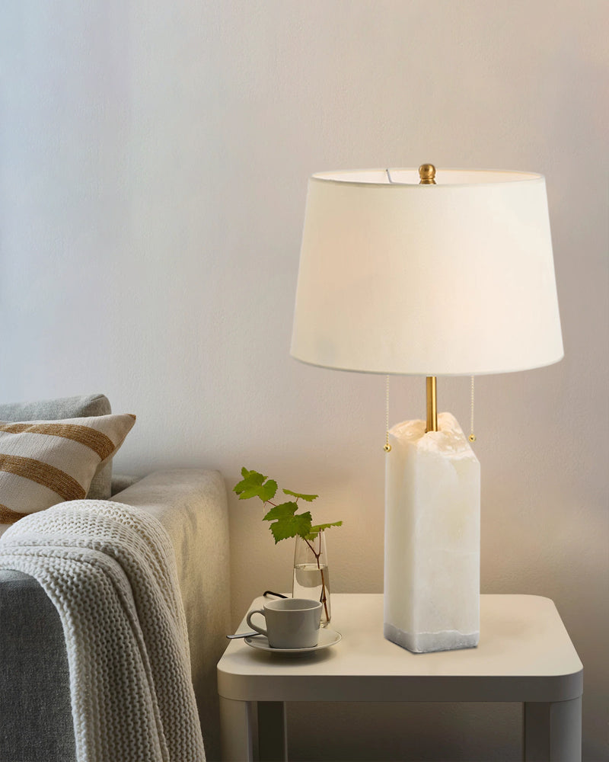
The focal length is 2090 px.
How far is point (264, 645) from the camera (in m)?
3.039
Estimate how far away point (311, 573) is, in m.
3.154
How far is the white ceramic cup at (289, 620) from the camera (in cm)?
300.9
